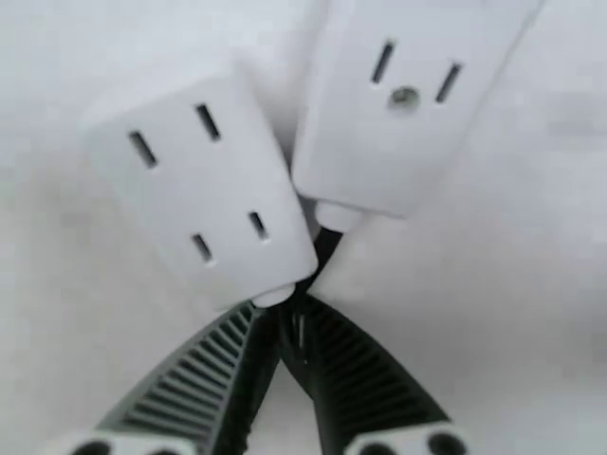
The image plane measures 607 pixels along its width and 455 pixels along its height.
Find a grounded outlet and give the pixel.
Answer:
[408, 96]

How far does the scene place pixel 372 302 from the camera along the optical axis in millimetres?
112

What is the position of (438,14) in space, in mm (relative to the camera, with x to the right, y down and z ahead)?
(21, -31, 64)

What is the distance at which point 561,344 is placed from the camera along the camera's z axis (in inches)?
5.47

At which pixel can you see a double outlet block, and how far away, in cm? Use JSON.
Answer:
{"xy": [198, 180], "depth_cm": 7.4}

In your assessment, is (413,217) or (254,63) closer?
(254,63)

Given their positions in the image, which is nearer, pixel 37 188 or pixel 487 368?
pixel 37 188

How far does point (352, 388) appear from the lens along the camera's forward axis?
3.59 inches

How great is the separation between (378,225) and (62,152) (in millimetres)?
65

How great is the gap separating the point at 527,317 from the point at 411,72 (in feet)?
0.303

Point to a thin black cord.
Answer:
[324,245]

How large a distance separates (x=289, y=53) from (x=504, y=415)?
0.154m

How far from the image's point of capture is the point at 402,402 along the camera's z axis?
86mm

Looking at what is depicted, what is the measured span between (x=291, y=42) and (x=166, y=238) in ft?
0.134

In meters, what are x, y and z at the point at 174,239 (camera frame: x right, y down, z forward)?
(-0.022, 0.003, 0.080)

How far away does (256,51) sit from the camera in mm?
71

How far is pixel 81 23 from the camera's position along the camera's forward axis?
64 millimetres

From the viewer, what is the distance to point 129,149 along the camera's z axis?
6.9cm

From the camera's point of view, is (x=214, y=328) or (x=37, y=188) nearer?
(x=37, y=188)

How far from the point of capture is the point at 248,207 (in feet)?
0.257
